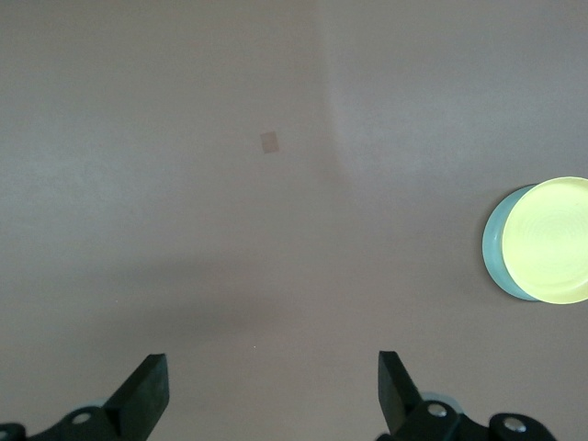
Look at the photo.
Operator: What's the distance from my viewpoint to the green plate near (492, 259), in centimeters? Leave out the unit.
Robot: 53.7
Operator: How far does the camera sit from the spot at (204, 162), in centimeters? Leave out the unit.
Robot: 53.9
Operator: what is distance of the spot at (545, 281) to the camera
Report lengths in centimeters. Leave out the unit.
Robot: 53.5
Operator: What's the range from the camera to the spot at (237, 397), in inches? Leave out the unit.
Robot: 22.6
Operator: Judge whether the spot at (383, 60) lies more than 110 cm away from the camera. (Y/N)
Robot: N
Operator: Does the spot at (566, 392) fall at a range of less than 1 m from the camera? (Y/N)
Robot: Y
